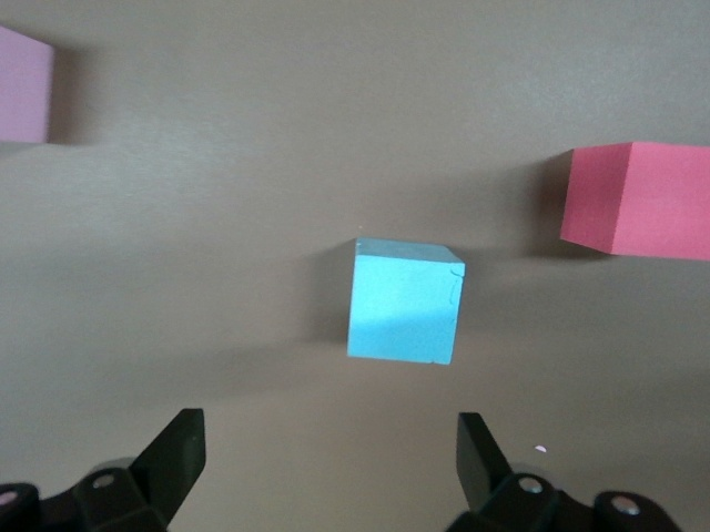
Operator: Looking down the gripper's axis, how far ahead of the tips is the pink block at (637, 194)?
Robot: 2.8 inches
Operator: Calculate the tool-frame translation, excluding approach, that aligns the gripper with the pink block at (637, 194).
Robot: 6.2 inches to the right, 3.8 inches up
Operator: Compute the displacement from the fingertips to the matte light blue foam cube in the end-effector frame.
Robot: 1.5 inches to the right, 1.9 inches up, 2.9 inches forward
